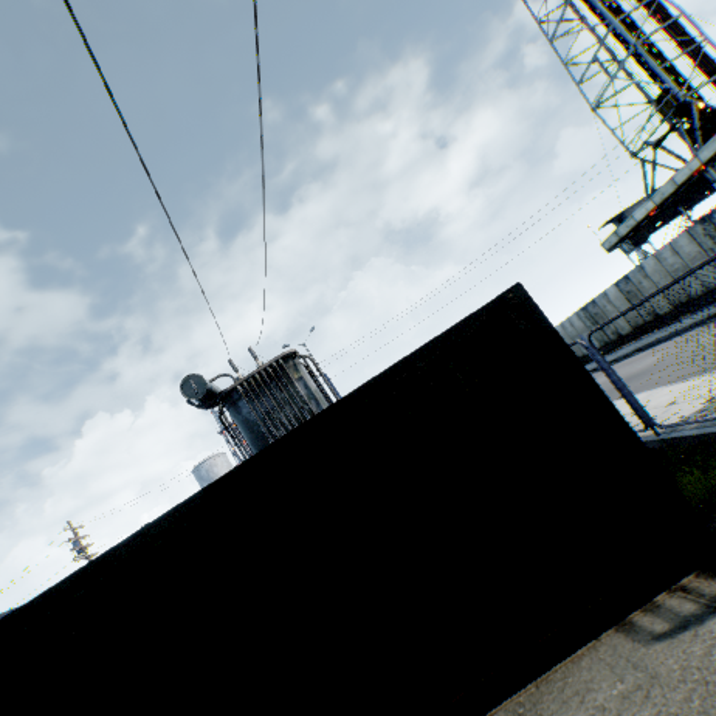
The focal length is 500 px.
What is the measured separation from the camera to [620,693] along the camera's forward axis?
3.45m

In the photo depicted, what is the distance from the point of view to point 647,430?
9.55 m

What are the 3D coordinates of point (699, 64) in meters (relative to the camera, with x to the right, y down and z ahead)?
(22.38, -19.03, 36.81)

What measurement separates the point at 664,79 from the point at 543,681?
4070 cm

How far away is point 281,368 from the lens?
14.6 meters

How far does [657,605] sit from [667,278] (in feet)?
84.6

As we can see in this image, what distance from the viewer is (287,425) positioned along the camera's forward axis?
1365 cm

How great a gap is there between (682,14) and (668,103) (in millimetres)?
4940

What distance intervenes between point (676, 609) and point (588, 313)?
31.8 metres

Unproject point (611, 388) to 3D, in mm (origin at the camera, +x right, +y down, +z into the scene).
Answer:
(9516, 1340, 19565)

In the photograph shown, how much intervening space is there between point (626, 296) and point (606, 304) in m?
1.89

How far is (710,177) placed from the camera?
31.6m

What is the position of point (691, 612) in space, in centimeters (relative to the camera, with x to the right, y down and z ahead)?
(259, 202, 388)

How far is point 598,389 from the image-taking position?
4.80 metres

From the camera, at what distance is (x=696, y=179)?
33.2 metres

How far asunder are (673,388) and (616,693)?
403 inches

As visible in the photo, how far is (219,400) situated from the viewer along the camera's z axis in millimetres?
14624

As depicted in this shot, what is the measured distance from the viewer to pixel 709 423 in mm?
8043
